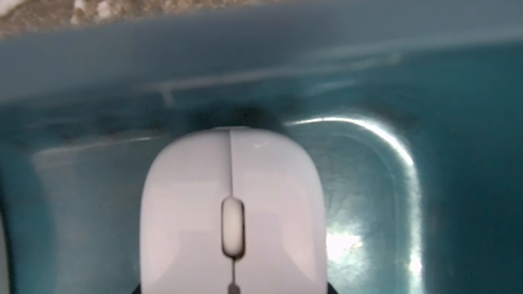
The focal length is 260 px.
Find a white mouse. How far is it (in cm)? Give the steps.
Position in the image: (234, 280)
Edges: (140, 253), (325, 253)
Apparent size = 325 - 140 = 185 px
Real size ≈ 5.3 cm
Depth = focal length · real size / apparent size = 260 · 5.3 / 185 = 7.4 cm
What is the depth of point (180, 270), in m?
0.073
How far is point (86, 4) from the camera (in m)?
0.081
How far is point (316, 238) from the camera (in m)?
0.074
